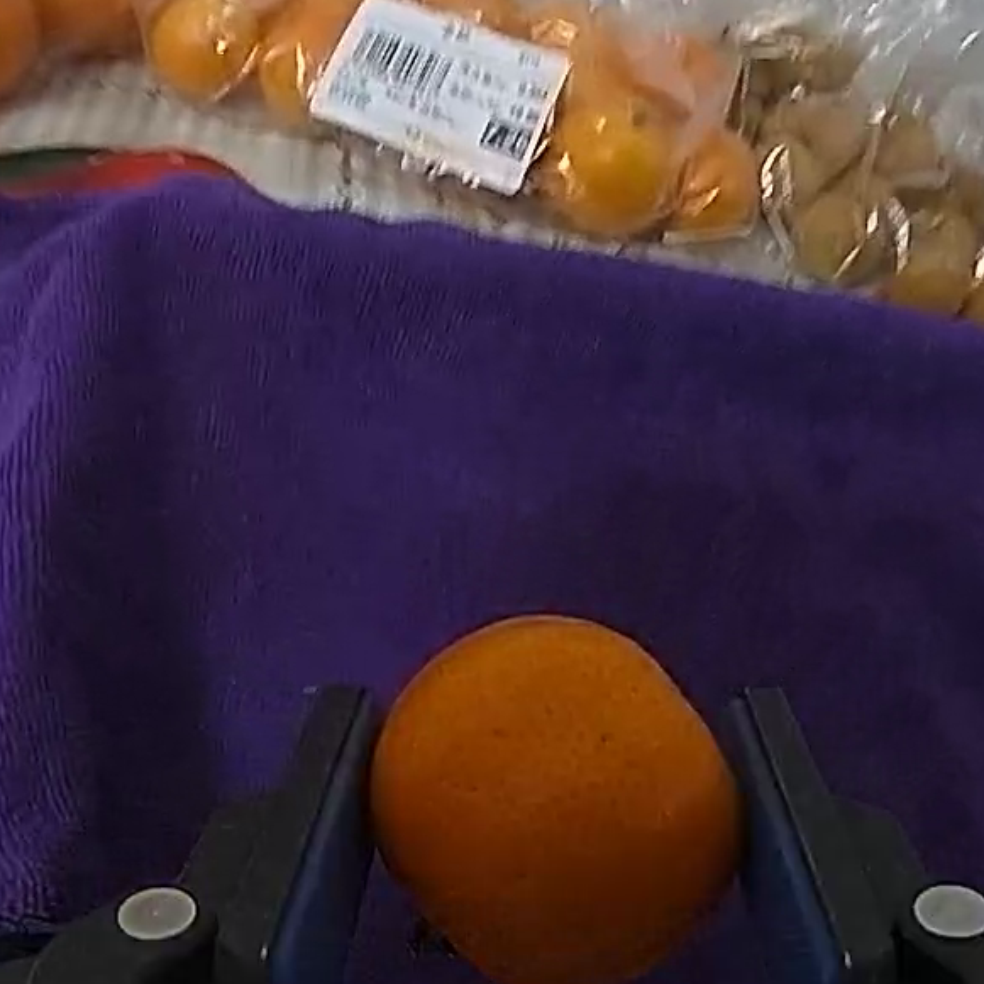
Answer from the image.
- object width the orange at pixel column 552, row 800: 0.03 m.
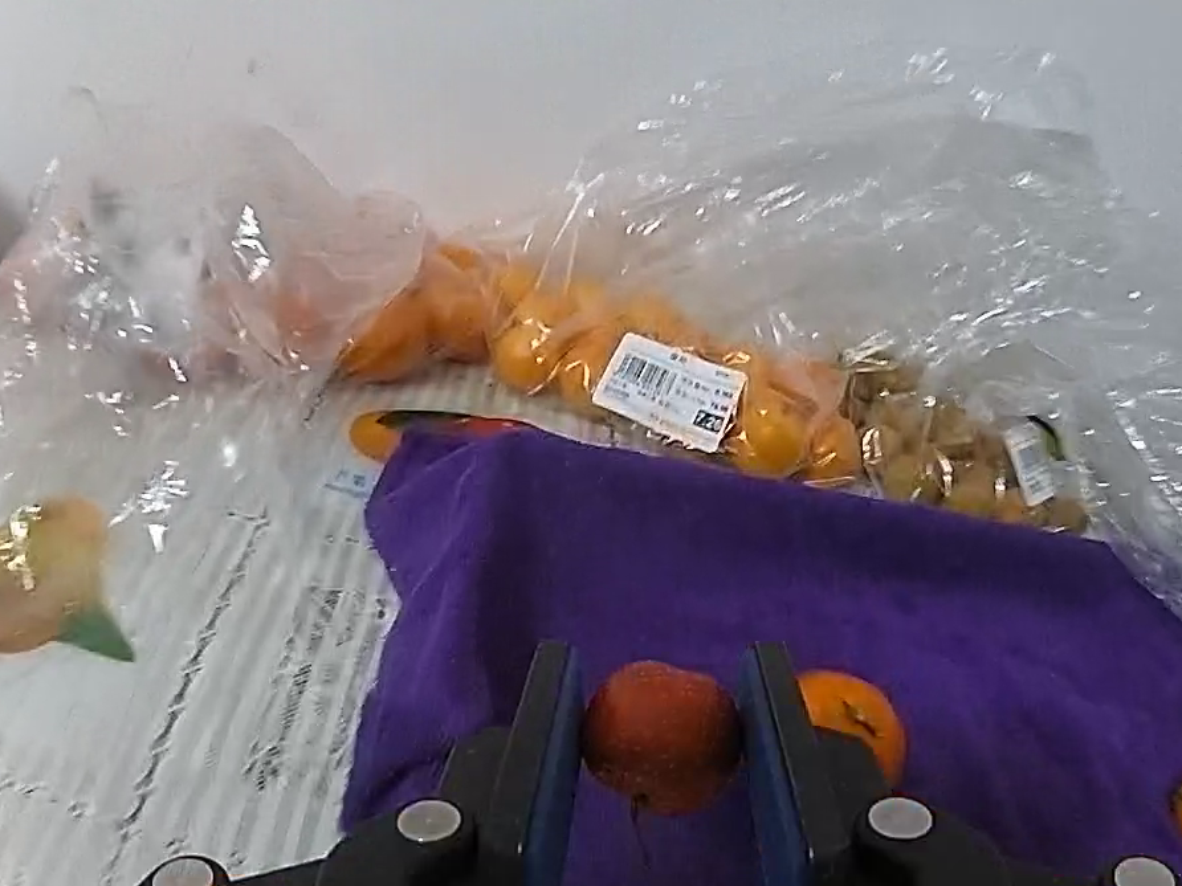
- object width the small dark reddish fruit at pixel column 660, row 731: 0.02 m.
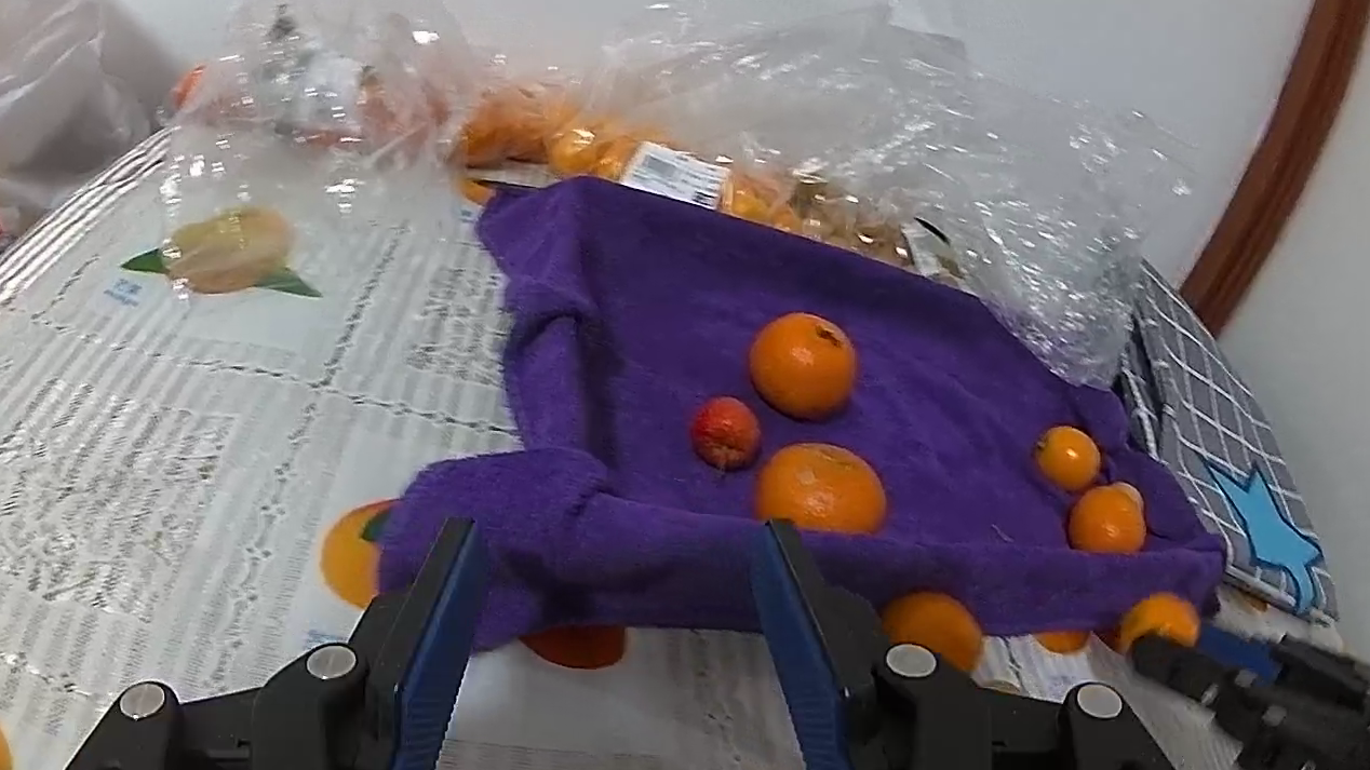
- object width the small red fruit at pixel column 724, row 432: 0.02 m.
